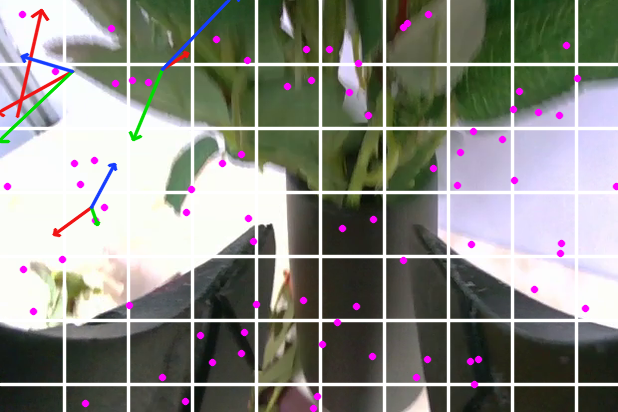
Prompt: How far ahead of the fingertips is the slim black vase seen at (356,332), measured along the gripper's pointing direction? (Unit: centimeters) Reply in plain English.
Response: Along where the gripper points, the separation between its tips and the slim black vase seen at (356,332) is 1.1 centimetres.

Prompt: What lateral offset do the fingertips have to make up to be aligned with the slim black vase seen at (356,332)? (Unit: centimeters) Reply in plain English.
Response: Lining my fingers up with the slim black vase seen at (356,332) takes a sideways move of 0.7 centimetres to the right.

